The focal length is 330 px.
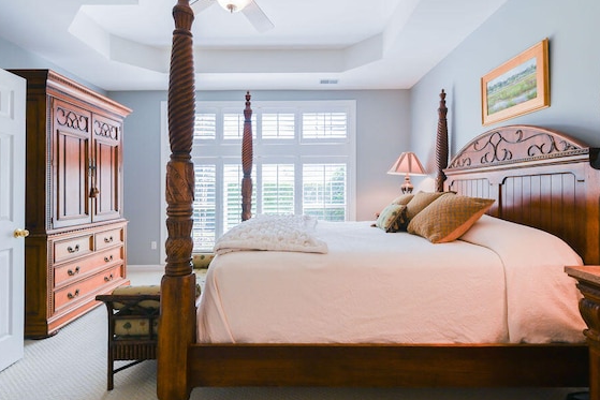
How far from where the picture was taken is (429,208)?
2272 millimetres

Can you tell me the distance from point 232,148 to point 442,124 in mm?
2825

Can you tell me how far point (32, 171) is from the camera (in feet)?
8.70

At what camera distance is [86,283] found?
317 centimetres

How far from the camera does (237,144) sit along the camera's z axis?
481 cm

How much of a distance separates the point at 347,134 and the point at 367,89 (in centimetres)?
71

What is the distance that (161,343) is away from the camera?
152 centimetres

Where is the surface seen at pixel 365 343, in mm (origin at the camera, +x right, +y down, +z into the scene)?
(309, 682, 1598)

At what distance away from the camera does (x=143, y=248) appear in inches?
189

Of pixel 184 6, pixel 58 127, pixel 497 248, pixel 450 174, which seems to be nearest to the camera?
pixel 184 6

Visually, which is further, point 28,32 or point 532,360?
point 28,32

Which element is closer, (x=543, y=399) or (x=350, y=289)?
(x=350, y=289)

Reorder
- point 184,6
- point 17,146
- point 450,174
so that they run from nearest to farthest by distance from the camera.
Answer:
point 184,6, point 17,146, point 450,174

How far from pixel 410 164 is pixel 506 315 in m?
2.63

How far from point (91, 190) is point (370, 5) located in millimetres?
3255

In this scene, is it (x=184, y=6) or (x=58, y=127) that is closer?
(x=184, y=6)

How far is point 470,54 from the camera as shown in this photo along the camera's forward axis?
3156mm

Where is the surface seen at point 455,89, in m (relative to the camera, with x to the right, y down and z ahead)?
(1.62, -1.16, 3.48)

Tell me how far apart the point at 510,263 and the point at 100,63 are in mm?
4364

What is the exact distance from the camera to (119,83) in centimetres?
441

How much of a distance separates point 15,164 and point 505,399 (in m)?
3.40

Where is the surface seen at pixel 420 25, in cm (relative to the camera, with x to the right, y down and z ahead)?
(106, -155, 292)

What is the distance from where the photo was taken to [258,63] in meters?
4.08
